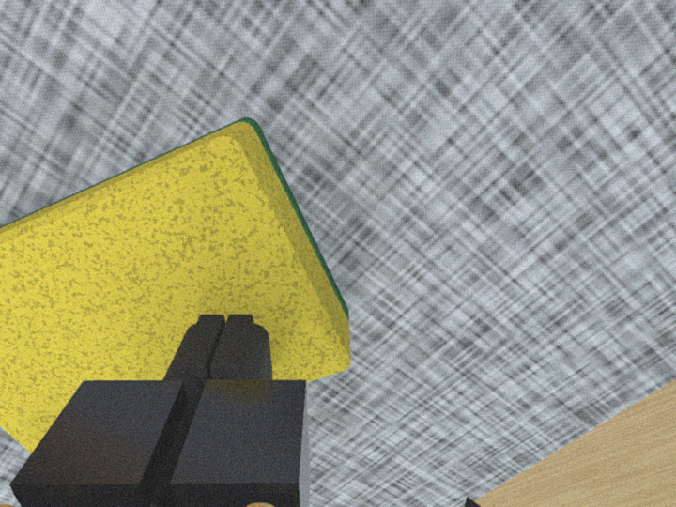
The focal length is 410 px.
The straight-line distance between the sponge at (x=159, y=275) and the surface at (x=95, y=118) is 0.048 meters.
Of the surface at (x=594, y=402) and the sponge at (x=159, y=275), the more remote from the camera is the surface at (x=594, y=402).
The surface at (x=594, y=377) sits 0.154 meters from the camera.
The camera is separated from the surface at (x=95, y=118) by 0.111 meters.
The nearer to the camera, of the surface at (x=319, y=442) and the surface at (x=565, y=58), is the surface at (x=565, y=58).
